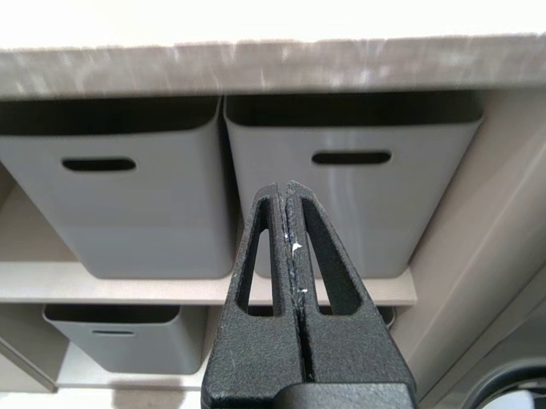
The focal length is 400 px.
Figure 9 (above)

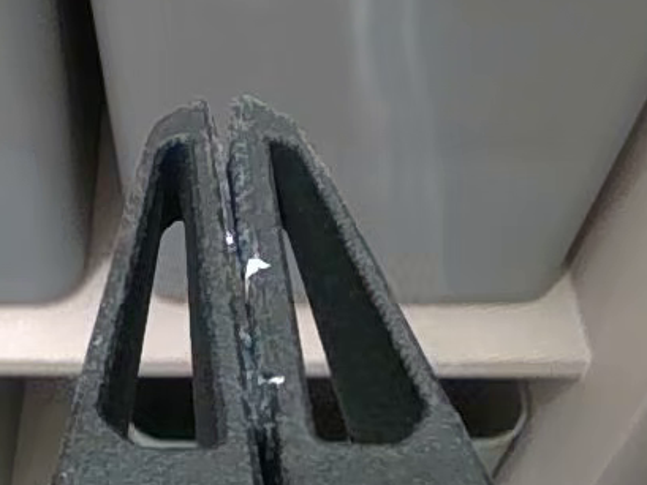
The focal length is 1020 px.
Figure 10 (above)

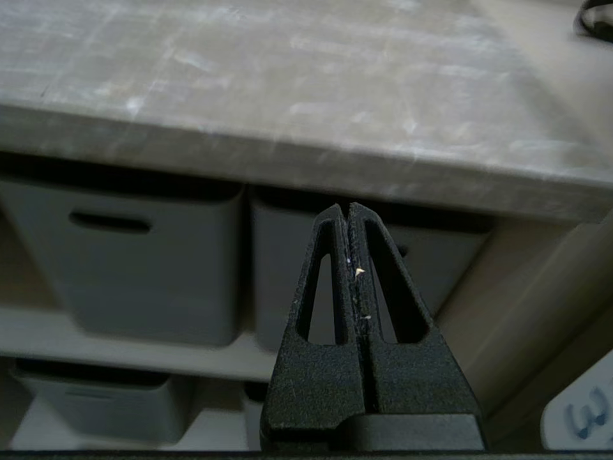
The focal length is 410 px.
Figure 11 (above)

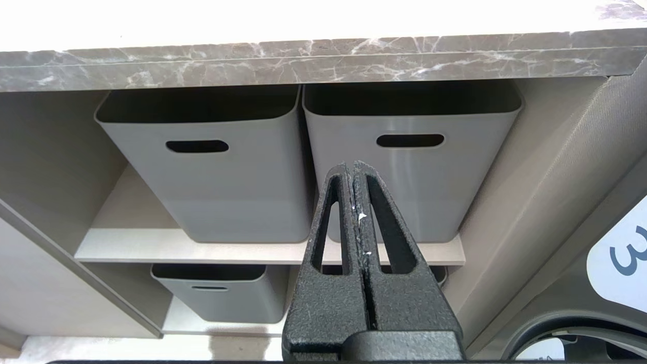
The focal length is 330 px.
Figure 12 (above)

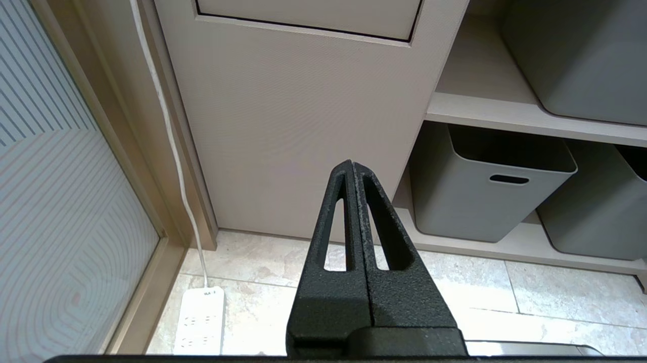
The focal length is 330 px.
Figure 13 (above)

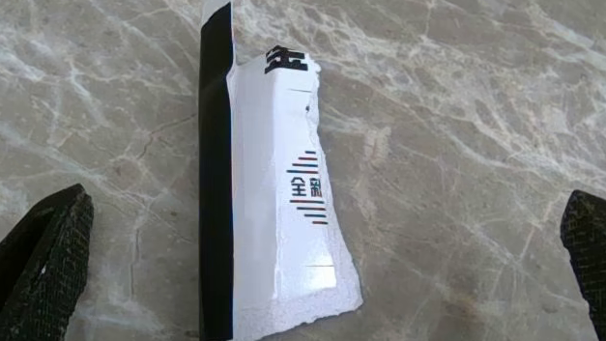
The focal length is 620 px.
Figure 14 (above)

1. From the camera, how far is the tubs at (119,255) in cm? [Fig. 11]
44.3 cm
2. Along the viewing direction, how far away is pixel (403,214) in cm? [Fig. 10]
50.0 cm
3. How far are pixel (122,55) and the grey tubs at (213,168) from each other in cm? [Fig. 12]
20.4 cm
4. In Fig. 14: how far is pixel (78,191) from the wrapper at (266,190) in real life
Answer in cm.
3.4 cm
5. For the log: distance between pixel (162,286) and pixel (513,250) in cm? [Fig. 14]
7.4 cm
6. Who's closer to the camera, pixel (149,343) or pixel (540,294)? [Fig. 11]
pixel (540,294)
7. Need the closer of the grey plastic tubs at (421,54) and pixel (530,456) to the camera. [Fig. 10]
the grey plastic tubs at (421,54)
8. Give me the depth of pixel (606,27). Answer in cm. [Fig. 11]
50.5 cm
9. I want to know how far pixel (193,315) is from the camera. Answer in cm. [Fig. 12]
91.5 cm
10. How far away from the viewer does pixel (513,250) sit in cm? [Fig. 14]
13.4 cm
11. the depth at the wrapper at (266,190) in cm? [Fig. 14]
11.6 cm
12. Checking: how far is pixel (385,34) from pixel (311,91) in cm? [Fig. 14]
3.4 cm
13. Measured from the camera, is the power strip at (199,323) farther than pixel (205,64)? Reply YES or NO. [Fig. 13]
YES
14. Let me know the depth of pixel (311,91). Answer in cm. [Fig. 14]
13.2 cm
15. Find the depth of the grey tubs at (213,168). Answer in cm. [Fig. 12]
44.1 cm
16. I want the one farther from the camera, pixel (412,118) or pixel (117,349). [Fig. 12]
pixel (117,349)
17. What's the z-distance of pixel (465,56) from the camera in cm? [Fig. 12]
24.2 cm
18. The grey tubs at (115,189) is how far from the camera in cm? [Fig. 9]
43.2 cm
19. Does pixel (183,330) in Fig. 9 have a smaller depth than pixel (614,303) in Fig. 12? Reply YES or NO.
NO
